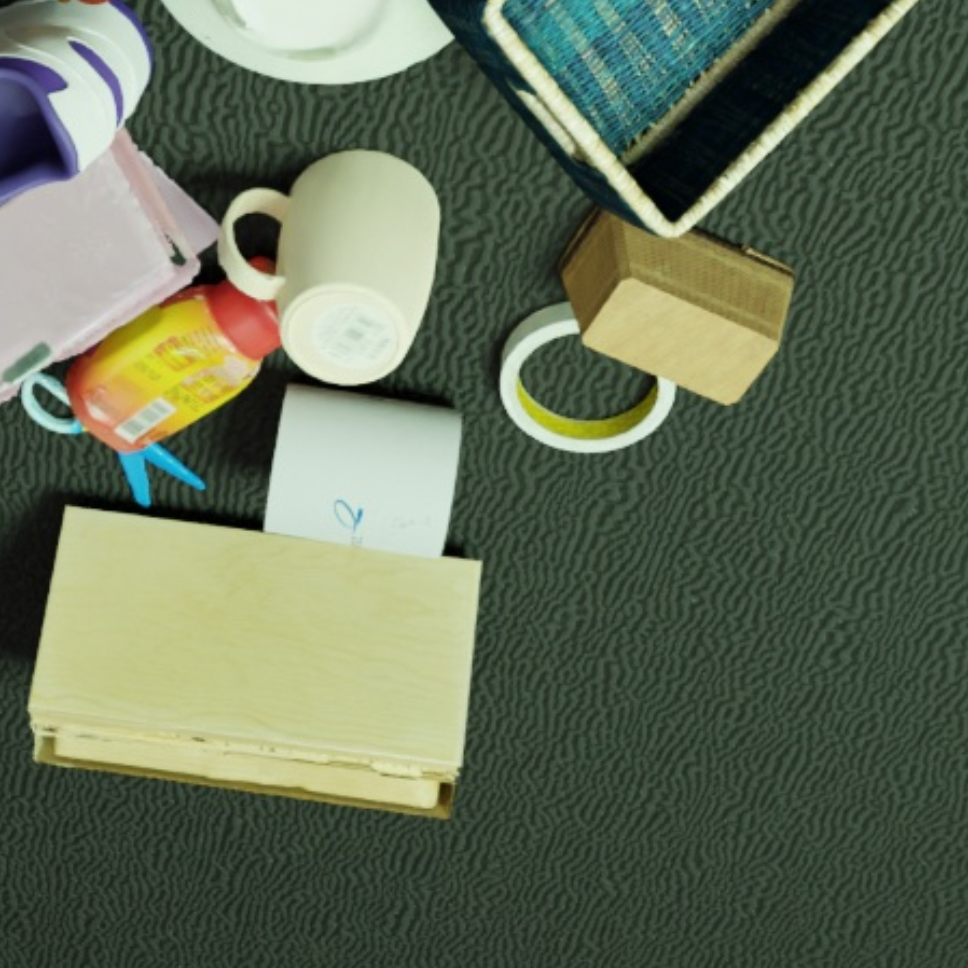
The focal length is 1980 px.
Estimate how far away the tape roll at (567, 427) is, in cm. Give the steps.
Opposite edges: (510, 331), (650, 435)
True span across the view: about 9.5 cm
Apparent span = sqrt((650 - 510)^2 + (435 - 331)^2) = 174 px
Depth = focal length * true span / apparent span = 1980 * 9.5 / 174 = 108.1 cm
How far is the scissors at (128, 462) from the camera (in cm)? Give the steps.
Opposite edges: (51, 374), (202, 491)
True span across the view: about 11.0 cm
Apparent span = sqrt((202 - 51)^2 + (491 - 374)^2) = 191 px
Depth = focal length * true span / apparent span = 1980 * 11.0 / 191 = 114.0 cm
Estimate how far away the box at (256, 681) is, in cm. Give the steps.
Opposite edges: (42, 632), (471, 690)
True span across the view: about 25.7 cm
Apparent span = sqrt((471 - 42)^2 + (690 - 632)^2) = 433 px
Depth = focal length * true span / apparent span = 1980 * 25.7 / 433 = 117.5 cm
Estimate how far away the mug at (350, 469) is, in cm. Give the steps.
Opposite edges: (272, 456), (456, 484)
True span across the view: about 10.4 cm
Apparent span = sqrt((456 - 272)^2 + (484 - 456)^2) = 186 px
Depth = focal length * true span / apparent span = 1980 * 10.4 / 186 = 110.7 cm
